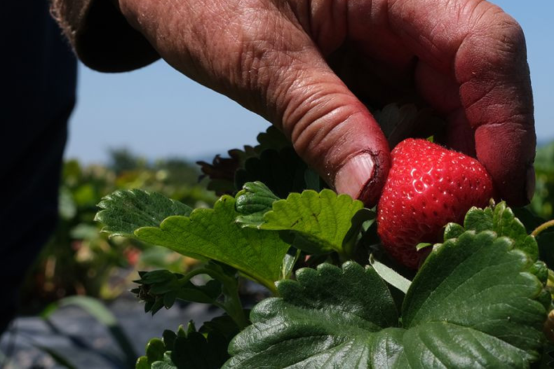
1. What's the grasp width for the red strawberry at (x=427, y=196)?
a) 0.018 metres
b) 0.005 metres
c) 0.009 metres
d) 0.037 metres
d
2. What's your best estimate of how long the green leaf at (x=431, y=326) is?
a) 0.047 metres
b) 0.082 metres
b
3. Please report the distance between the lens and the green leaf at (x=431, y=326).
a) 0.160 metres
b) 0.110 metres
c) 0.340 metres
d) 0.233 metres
c
